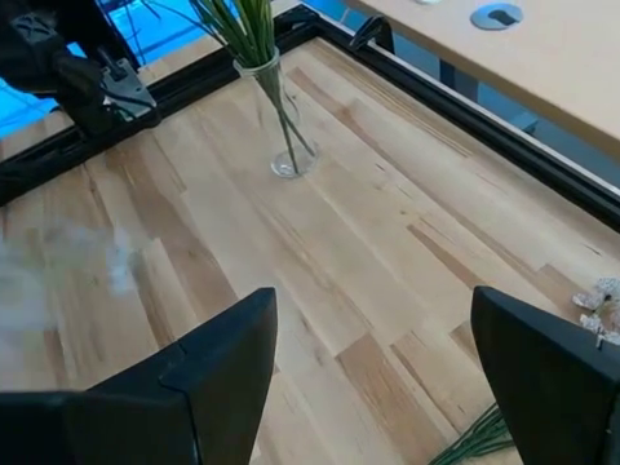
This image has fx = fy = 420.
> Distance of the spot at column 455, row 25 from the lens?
roughly 631 millimeters
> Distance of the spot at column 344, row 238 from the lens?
roughly 439 millimeters
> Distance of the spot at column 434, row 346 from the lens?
roughly 347 millimeters
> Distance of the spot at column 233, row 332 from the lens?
roughly 78 millimeters
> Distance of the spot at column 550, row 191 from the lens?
roughly 408 millimeters
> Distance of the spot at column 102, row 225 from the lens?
roughly 544 millimeters
